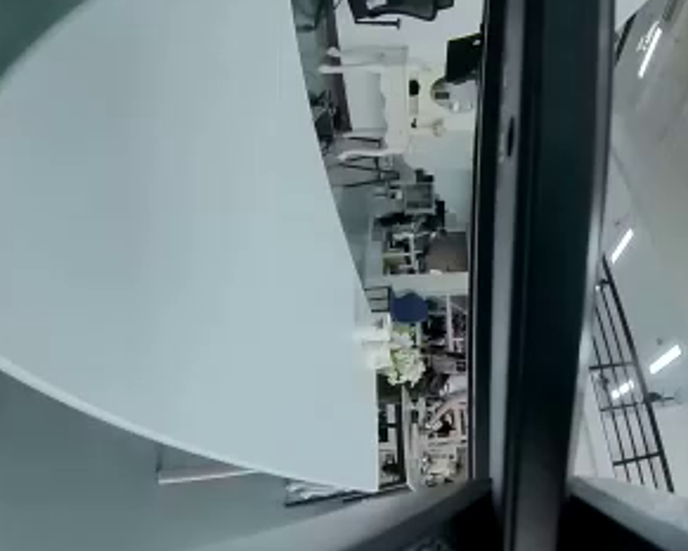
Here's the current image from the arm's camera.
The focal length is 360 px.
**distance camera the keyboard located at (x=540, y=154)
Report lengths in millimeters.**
The keyboard located at (x=540, y=154) sits about 57 mm away.

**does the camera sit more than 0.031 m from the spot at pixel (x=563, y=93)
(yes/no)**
yes

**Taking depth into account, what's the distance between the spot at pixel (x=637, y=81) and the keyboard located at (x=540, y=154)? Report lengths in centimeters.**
It comes to 870.6 cm.

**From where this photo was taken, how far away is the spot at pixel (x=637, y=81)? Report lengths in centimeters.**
I'd say 518.7 cm.

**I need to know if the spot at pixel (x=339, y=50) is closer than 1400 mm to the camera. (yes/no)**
no

